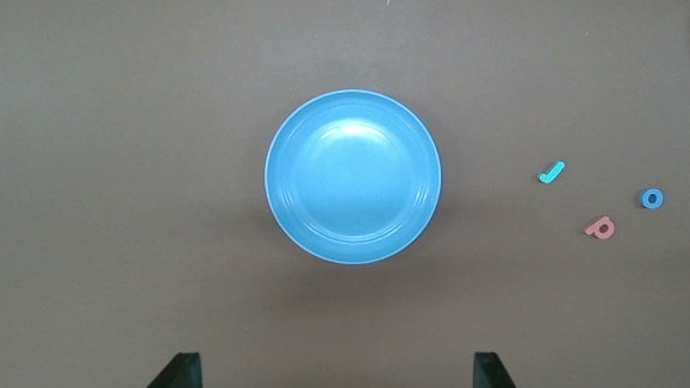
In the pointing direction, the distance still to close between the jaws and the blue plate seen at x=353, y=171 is 37.8 centimetres.
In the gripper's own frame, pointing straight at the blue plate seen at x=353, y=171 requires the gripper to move up.
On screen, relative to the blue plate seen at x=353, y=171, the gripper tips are lower.
